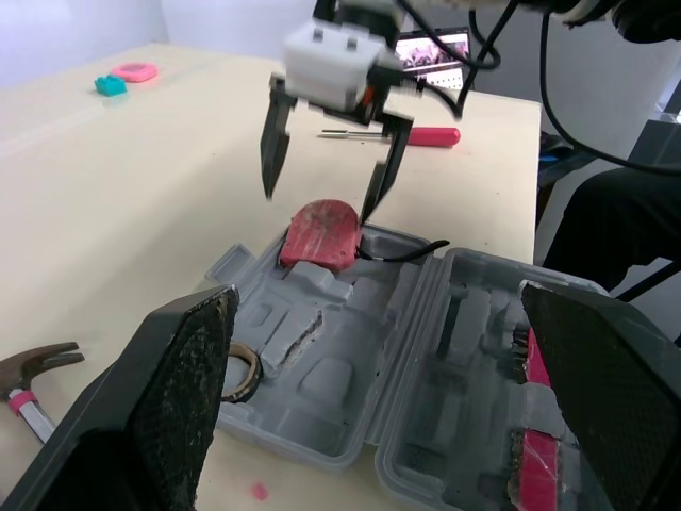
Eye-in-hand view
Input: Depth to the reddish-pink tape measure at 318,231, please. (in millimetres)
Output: 332 mm from the camera.
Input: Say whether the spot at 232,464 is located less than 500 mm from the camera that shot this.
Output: Yes.
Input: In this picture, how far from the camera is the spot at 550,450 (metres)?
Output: About 0.205 m.
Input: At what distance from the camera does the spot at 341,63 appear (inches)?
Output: Depth: 7.7 in.
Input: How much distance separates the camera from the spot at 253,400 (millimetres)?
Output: Somewhere near 235 mm.
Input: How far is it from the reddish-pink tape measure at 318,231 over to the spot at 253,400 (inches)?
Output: They're about 5.6 in apart.
